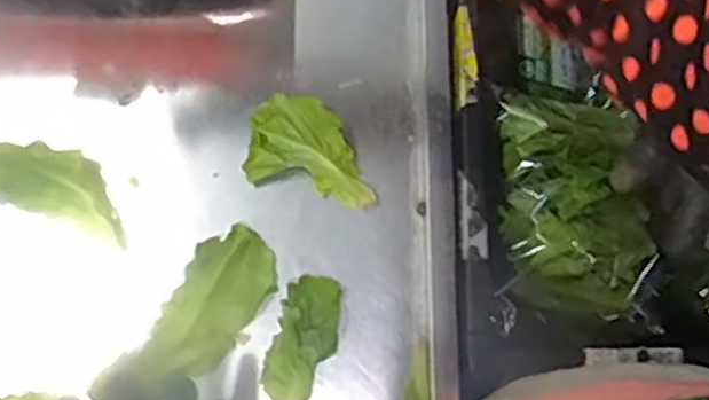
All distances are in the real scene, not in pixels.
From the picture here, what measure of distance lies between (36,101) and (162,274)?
166 mm

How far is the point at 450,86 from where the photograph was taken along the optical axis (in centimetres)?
59.1

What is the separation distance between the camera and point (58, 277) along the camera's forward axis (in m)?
0.57

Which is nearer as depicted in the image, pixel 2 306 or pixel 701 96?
pixel 701 96

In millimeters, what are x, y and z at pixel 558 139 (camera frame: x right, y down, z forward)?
(152, -45, 600)

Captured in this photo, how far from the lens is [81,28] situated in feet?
1.99

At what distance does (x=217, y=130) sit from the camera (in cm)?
59.9

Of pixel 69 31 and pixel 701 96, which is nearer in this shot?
pixel 701 96

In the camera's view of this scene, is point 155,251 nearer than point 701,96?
No

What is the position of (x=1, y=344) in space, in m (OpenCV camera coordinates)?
(-0.247, 0.101, 0.563)

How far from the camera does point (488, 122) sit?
617 millimetres

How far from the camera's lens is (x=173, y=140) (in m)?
0.59

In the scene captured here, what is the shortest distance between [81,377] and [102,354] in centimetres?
2.0

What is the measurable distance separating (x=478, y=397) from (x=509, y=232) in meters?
0.12

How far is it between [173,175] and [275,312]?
0.12 meters

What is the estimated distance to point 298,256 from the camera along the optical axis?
1.929 ft

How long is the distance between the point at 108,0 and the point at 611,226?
1.361 ft

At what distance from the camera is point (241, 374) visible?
55.9 cm

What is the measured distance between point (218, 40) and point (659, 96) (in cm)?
38.1

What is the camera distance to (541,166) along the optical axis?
581 millimetres

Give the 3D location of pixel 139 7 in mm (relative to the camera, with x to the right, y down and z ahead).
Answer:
(-166, -148, 613)
